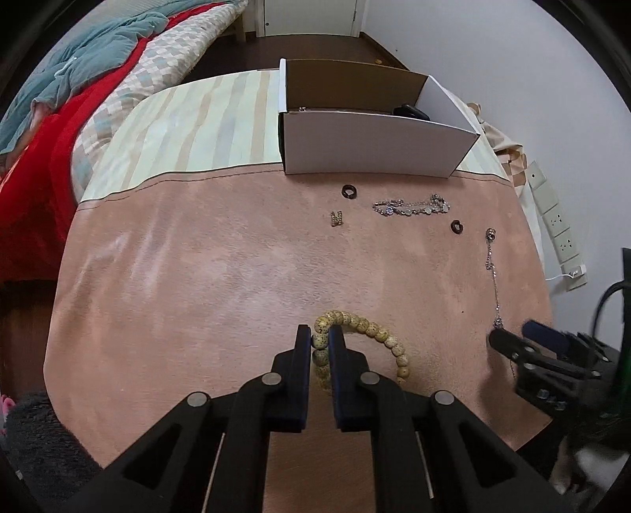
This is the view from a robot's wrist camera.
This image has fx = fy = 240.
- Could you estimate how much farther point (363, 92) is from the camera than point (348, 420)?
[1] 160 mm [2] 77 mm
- 1
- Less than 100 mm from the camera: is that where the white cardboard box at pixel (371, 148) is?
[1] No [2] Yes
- 1
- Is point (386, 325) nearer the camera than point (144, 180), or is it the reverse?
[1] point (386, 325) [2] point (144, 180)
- 1
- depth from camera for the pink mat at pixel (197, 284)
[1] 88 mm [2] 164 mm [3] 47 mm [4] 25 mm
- 2
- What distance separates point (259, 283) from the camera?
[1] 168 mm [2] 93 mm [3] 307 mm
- 1
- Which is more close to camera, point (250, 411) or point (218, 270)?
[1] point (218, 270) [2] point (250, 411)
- 2
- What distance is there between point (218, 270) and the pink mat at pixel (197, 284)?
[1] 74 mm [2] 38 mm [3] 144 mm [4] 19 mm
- 4
